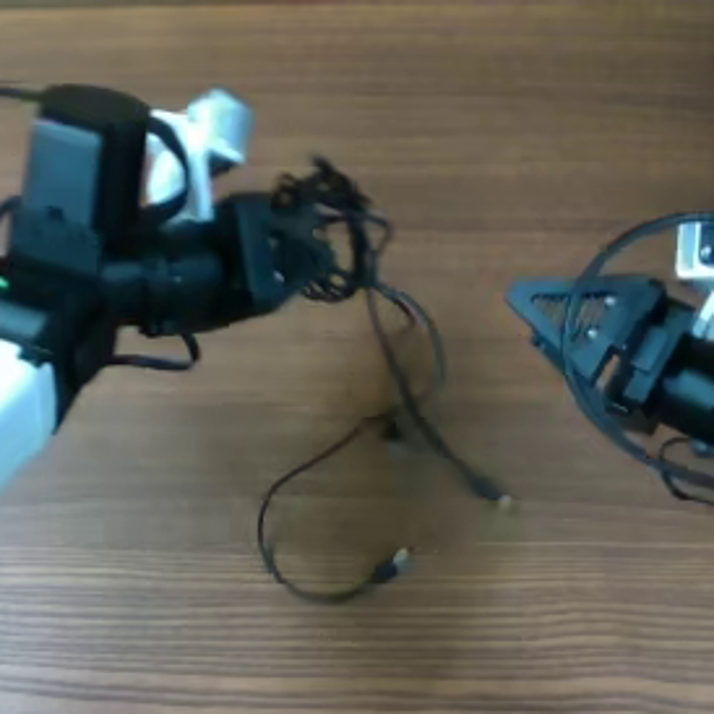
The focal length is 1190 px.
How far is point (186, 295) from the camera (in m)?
0.667
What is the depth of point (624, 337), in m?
0.672
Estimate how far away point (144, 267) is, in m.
0.646
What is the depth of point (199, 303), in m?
0.677
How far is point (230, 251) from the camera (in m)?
0.673
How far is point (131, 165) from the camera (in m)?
0.601
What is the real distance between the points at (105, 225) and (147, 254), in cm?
4.3
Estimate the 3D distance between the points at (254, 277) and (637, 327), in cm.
21.7
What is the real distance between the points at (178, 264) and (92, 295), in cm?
9.6
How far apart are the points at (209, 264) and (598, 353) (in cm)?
22.6
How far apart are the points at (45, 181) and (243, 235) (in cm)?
12.3
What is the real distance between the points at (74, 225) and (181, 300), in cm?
9.4
